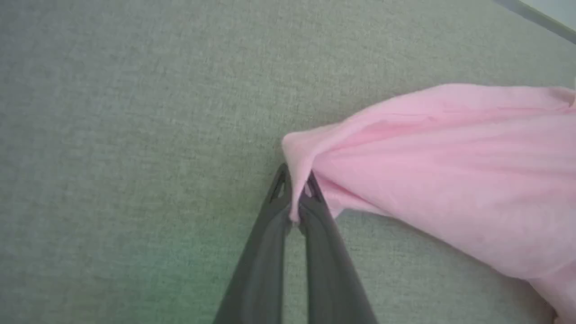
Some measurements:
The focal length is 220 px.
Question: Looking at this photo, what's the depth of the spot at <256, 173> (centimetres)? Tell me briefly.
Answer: In camera coordinates, the spot at <256, 173> has a depth of 11.6 centimetres.

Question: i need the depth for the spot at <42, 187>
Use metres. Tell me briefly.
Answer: From the lens, the spot at <42, 187> is about 0.094 metres away.

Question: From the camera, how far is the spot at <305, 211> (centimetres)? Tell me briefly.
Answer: The spot at <305, 211> lies at roughly 7.8 centimetres from the camera.

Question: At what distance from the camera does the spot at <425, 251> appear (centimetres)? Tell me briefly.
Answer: The range from the camera to the spot at <425, 251> is 12.8 centimetres.

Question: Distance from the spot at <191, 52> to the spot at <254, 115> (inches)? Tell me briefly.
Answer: From the spot at <254, 115> to the spot at <191, 52> it is 2.0 inches.

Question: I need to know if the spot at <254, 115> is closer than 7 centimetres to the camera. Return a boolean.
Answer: false

